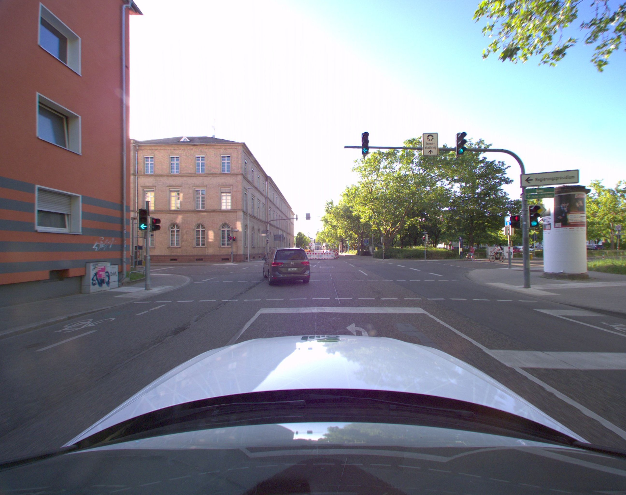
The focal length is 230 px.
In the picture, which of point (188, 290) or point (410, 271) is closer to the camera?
point (188, 290)

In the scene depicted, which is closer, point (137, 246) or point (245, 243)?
point (137, 246)

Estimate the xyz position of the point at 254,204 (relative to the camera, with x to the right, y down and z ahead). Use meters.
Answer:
(-8.71, -5.77, 32.61)

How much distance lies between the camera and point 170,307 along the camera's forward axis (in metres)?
6.52

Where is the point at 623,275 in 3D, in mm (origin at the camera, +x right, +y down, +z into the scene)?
(13764, 1317, 10516)

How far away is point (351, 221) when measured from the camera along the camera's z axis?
48.7 metres

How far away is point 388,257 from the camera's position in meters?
33.4

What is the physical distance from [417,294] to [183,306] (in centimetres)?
713

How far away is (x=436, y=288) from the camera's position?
8883 mm

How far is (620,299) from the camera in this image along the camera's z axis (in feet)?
21.8

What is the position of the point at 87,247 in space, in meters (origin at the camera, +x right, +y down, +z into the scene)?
(-8.30, 0.04, 8.44)

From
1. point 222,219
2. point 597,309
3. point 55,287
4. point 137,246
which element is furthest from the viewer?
point 222,219

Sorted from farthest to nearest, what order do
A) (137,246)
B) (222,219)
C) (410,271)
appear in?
(222,219) > (410,271) > (137,246)

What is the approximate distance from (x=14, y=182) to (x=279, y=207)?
4561 centimetres

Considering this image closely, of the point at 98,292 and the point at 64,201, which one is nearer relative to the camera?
the point at 64,201

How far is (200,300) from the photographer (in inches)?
287

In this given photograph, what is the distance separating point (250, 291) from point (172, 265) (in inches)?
822

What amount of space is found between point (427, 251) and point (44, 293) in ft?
108

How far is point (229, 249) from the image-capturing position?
26972 millimetres

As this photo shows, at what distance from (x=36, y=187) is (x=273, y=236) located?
38.3 metres

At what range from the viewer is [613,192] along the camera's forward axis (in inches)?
1294

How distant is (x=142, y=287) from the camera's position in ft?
32.1

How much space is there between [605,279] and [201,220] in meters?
31.0
